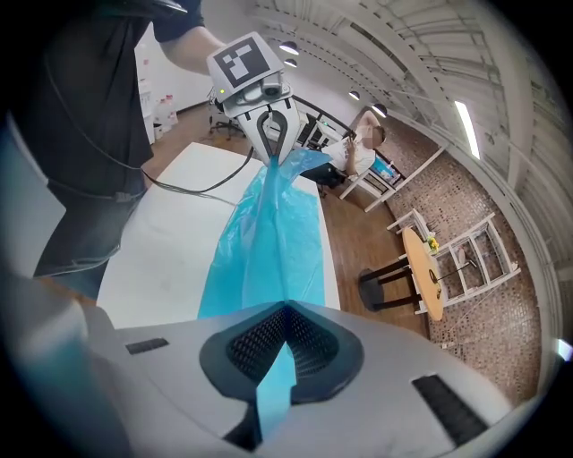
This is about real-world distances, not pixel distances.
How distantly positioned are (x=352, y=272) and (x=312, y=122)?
282.0 cm

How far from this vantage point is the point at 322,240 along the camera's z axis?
1.496ft

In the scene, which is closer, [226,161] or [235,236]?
[235,236]

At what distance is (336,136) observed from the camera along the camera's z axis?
1.939 m

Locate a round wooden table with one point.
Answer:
[421, 269]

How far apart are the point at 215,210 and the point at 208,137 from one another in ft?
7.547

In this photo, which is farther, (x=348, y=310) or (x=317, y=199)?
(x=348, y=310)

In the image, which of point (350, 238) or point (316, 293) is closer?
point (316, 293)

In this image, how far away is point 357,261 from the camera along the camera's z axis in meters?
1.678

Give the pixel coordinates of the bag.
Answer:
[269,241]

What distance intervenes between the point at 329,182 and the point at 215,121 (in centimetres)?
241.0

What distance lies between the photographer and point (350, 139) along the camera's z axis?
111.3cm

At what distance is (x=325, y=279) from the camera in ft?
1.238

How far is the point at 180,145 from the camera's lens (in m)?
1.434

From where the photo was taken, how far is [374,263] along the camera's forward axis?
1.837 m

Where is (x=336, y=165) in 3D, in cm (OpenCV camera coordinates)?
(54.3, -74.7, 137.4)

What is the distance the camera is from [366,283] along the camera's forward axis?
4.998ft

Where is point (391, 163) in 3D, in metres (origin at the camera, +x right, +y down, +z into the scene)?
(1.885, -1.245, 1.937)

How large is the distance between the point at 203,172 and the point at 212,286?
1.200ft
